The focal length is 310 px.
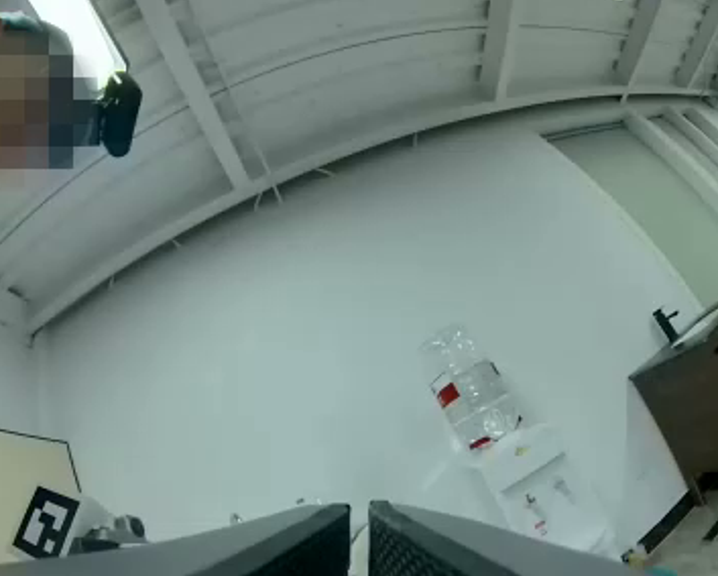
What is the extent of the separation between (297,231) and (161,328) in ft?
3.273

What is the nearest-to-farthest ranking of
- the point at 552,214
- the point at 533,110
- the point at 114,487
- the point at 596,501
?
the point at 596,501
the point at 114,487
the point at 552,214
the point at 533,110

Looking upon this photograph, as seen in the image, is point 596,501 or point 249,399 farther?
point 249,399

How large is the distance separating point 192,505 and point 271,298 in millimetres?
1110

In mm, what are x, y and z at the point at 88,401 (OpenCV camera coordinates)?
(-1649, 614, 1405)

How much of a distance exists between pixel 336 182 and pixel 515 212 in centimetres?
114.7

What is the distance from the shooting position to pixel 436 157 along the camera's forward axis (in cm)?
211.9

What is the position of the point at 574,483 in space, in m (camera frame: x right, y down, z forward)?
(0.695, 0.583, 0.727)

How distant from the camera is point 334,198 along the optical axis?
1.982 metres

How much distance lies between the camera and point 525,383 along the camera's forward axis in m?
1.226

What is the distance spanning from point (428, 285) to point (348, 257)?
0.460 metres

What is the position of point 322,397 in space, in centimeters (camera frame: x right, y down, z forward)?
(-16.4, 48.5, 129.6)

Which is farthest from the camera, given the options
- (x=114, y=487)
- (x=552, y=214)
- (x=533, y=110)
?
(x=533, y=110)

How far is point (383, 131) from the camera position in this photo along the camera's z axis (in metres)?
2.026

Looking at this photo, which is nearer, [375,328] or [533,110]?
[375,328]

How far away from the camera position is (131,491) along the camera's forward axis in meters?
1.105

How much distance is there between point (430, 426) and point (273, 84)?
198.8 cm

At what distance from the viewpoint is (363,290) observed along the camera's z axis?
1.581m

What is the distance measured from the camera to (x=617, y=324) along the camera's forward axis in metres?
1.318

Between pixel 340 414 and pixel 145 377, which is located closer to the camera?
pixel 340 414

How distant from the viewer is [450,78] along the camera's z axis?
209.3 cm

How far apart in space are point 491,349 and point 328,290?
2.809ft

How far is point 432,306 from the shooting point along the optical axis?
148.8 cm
